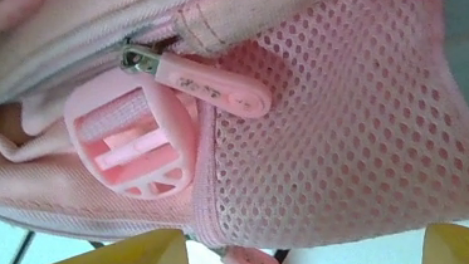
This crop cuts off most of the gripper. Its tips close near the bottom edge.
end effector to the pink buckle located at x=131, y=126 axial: 5 cm
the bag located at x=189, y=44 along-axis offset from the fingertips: 4 cm
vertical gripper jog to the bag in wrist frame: up 2 cm
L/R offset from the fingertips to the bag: left 3 cm
